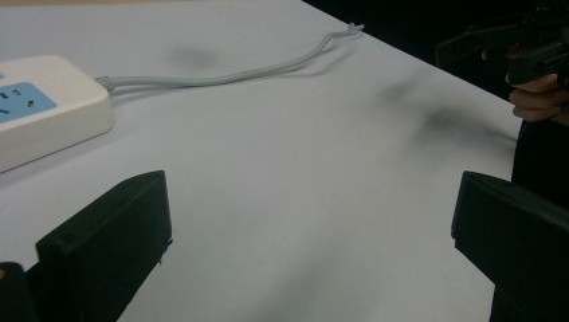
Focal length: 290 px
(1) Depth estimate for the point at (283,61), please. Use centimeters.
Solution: 37.8 centimeters
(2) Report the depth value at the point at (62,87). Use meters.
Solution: 0.191 meters
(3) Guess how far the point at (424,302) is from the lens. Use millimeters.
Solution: 180 millimeters
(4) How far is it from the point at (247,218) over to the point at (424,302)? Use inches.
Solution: 4.9 inches
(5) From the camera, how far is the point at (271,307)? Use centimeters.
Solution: 15.4 centimeters
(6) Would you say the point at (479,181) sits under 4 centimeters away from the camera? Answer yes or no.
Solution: no
